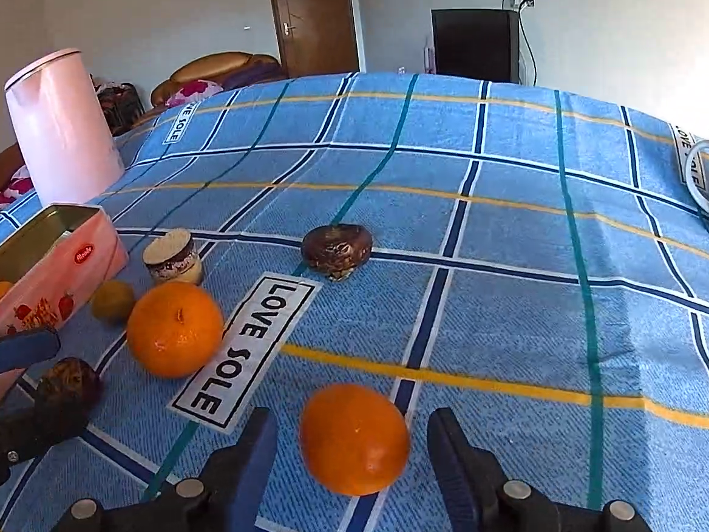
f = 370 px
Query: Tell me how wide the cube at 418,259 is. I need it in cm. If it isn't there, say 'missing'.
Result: missing
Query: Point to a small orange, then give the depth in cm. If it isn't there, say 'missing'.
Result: 355,439, 10.3 cm
